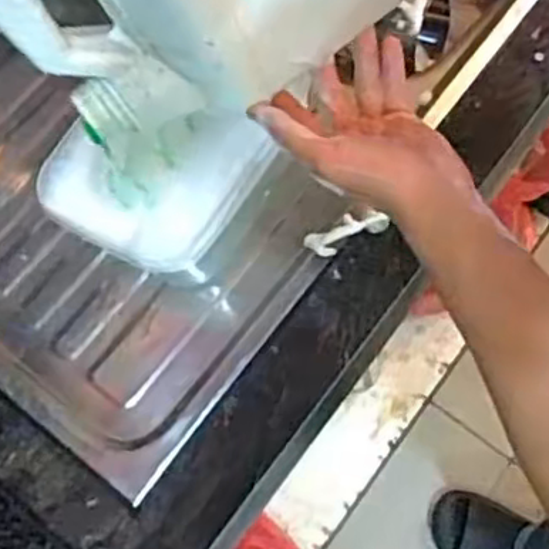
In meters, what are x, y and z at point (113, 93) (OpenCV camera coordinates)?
(-0.092, -0.106, 0.497)

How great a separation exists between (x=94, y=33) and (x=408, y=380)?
948 mm

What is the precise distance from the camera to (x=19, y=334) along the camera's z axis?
2.212 ft

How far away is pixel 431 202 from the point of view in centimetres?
47.2

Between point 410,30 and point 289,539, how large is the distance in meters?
0.768

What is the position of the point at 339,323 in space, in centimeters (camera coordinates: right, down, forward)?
(5.1, 3.7, 64.7)

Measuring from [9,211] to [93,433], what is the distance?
0.203 metres

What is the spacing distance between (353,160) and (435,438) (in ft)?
3.486

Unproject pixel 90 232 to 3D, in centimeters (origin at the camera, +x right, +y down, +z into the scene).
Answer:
(-12.6, -3.1, 60.4)

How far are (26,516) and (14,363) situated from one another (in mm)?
111

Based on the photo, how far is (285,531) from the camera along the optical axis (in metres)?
1.236

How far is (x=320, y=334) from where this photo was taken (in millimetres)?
645

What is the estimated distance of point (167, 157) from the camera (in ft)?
1.973

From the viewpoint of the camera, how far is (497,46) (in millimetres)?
705

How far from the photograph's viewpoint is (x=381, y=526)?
141.2 cm

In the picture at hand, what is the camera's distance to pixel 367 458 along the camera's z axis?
127.4cm

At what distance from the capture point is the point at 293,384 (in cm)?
63.5
